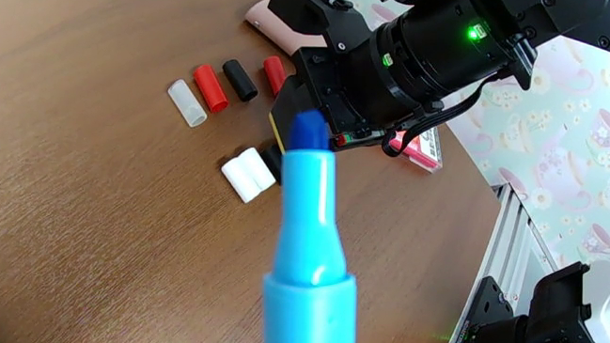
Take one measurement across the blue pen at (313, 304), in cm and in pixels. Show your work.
True size ≈ 1.3 cm
Edge pixels: (264, 304), (355, 304)
Size in pixels = 355 - 264 = 91 px
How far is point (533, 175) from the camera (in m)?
0.54
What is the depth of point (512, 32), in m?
0.16
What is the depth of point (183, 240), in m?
0.25
